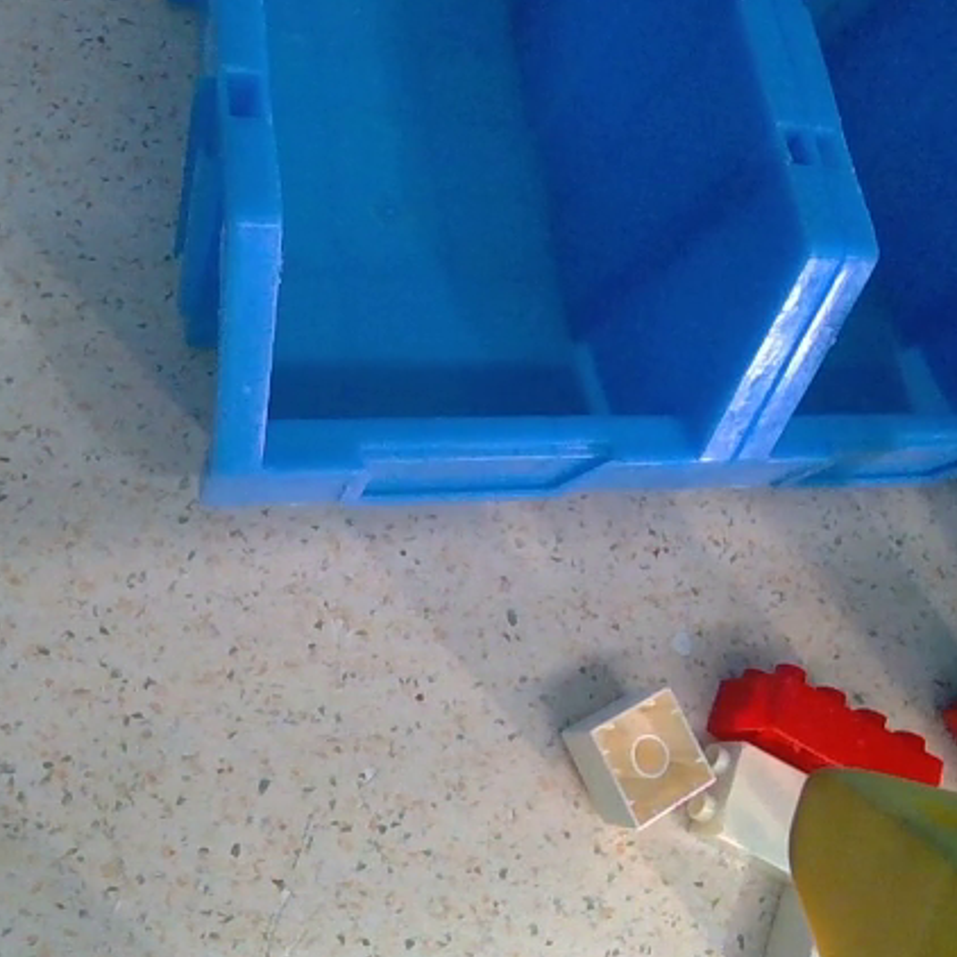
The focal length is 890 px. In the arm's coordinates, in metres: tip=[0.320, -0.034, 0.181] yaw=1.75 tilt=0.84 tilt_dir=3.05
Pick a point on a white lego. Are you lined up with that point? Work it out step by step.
White lego: pixel (636, 756)
Spot straight below the gripper: (205, 800)
Offset right in the image ≈ 0.125 m
Offset up in the image ≈ 0.013 m
Image right, in the arm's axes = (cos(yaw), sin(yaw)) = (cos(1.75), sin(1.75)) = (-0.178, 0.984)
Image up, in the arm's axes = (-sin(yaw), cos(yaw)) = (-0.984, -0.178)
Move = offset right * image right + offset up * image up = 0.125 * (-0.178, 0.984) + 0.013 * (-0.984, -0.178) = (-0.035, 0.121) m
New position = tip + move = (0.320, -0.034) + (-0.035, 0.121) = (0.285, 0.087) m
Distance to move = sqrt((-0.035)^2 + 0.121^2) = 0.126 m
Lined up (within 0.02 m)? 0.126 >= 0.02, so no
